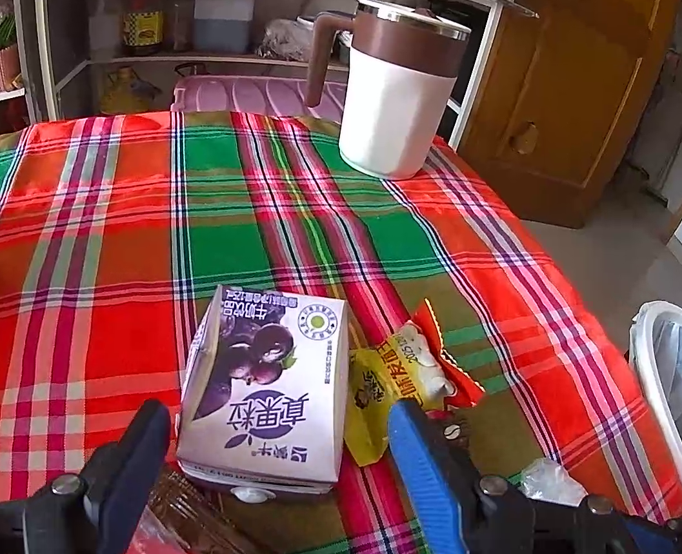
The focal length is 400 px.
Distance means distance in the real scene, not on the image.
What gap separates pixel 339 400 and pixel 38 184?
10.03 inches

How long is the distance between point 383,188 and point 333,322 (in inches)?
7.26

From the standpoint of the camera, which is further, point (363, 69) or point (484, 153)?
point (484, 153)

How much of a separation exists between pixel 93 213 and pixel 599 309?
144.3cm

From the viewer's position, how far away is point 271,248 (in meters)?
0.222

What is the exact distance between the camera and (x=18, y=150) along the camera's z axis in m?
0.230

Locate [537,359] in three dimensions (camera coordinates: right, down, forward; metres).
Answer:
(0.117, 0.046, 0.209)

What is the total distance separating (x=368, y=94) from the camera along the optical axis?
0.269 metres

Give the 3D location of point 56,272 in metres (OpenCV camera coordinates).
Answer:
(-0.149, -0.005, 0.171)

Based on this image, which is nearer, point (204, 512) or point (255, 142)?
point (204, 512)

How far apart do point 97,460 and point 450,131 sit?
110.9 centimetres

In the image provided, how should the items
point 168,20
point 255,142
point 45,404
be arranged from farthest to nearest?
point 168,20 > point 255,142 > point 45,404

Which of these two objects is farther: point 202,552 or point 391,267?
point 391,267

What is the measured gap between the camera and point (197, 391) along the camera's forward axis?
0.382 feet

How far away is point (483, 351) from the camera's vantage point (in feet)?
0.665

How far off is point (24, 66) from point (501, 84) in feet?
3.989

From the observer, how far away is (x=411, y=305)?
214mm

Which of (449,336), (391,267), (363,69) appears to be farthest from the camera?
(363,69)

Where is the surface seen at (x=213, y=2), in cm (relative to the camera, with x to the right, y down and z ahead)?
(-29.4, -72.4, 81.5)

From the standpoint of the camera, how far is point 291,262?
0.217 meters

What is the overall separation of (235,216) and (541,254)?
0.236 metres

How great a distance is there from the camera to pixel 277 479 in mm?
104

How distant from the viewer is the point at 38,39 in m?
0.524
